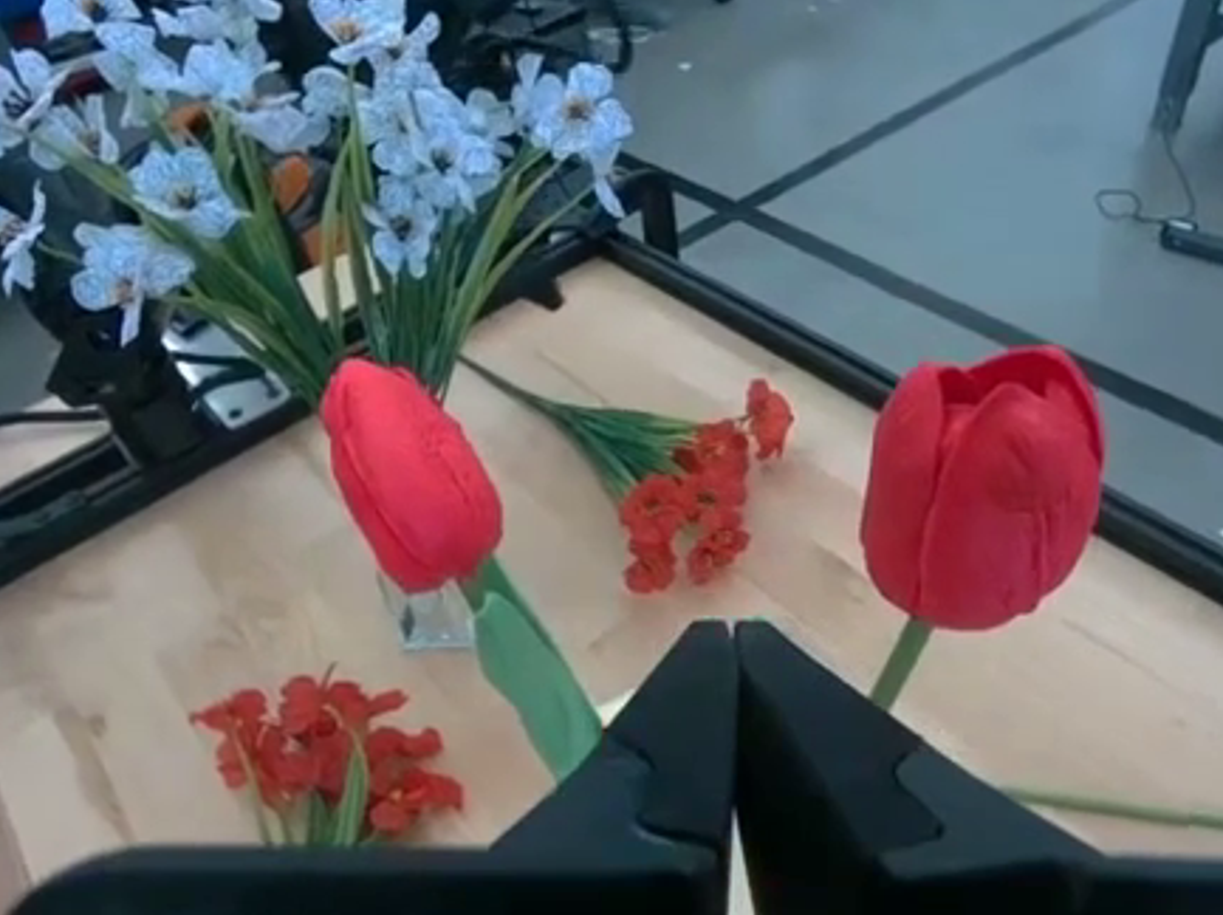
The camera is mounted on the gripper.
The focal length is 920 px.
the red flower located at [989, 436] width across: 1.3 inches.
